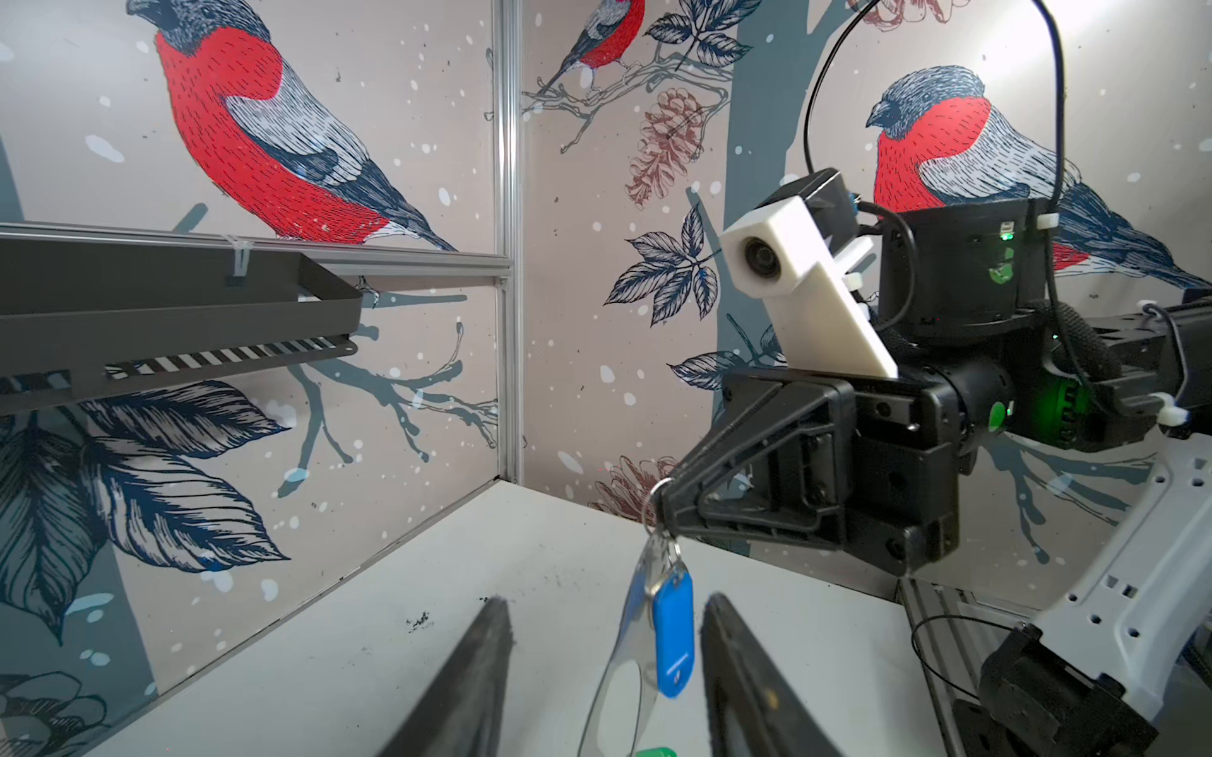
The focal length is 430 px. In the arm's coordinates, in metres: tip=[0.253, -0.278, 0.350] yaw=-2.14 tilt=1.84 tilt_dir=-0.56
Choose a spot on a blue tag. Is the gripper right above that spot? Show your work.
Blue tag: at (675, 595)
Going straight down, the gripper lands: below the image
Gap right in the image ≈ 0.030 m
Gap up in the image ≈ 0.059 m
Image right, in the arm's axes = (cos(yaw), sin(yaw)) = (cos(-2.14), sin(-2.14)) = (-0.539, -0.842)
Image up, in the arm's axes = (-sin(yaw), cos(yaw)) = (0.842, -0.539)
Move = gap right * image right + gap up * image up = 0.030 * (-0.539, -0.842) + 0.059 * (0.842, -0.539) = (0.034, -0.057) m
Target = tip + move = (0.253, -0.278) + (0.034, -0.057) = (0.287, -0.335) m
Distance to move = sqrt(0.034^2 + (-0.057)^2) = 0.066 m
Lined up (within 0.02 m)? 0.066 >= 0.02, so no
